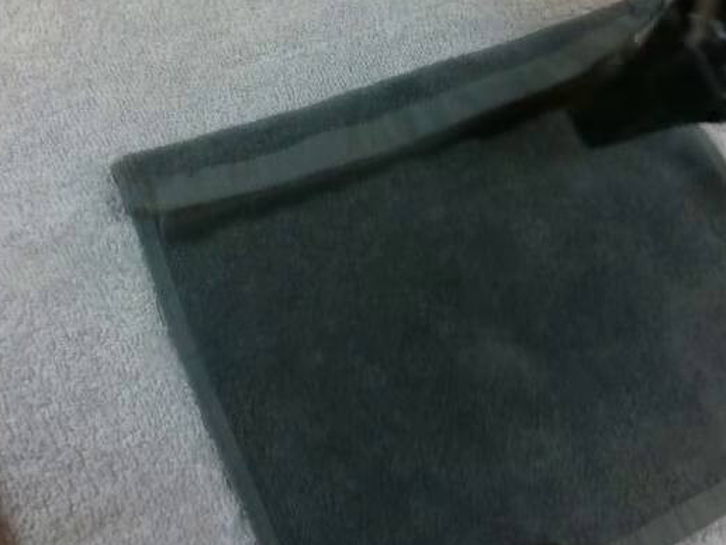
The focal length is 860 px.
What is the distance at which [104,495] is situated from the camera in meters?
0.325

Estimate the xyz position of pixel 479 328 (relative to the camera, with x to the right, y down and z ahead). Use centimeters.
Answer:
(5.1, 2.5, 37.3)

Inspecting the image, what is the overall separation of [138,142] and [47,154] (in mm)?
37

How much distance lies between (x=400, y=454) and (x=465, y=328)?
0.062m

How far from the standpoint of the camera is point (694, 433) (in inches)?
14.77

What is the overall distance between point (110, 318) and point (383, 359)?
0.112 metres

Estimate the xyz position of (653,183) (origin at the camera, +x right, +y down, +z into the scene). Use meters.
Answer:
(0.141, -0.043, 0.415)

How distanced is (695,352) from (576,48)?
161mm

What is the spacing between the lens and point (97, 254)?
0.352m

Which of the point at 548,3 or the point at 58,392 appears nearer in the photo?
the point at 58,392

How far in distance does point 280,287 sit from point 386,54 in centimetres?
12.7

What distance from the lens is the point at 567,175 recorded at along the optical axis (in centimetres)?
40.7

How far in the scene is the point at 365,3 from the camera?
41.4 cm

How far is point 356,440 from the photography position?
349 mm

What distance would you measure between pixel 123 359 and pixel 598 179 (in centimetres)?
23.2

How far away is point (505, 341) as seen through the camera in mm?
374

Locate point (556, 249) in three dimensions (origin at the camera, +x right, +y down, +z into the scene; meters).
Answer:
(0.089, -0.010, 0.393)

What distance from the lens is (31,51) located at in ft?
1.222

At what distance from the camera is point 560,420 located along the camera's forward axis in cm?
36.7
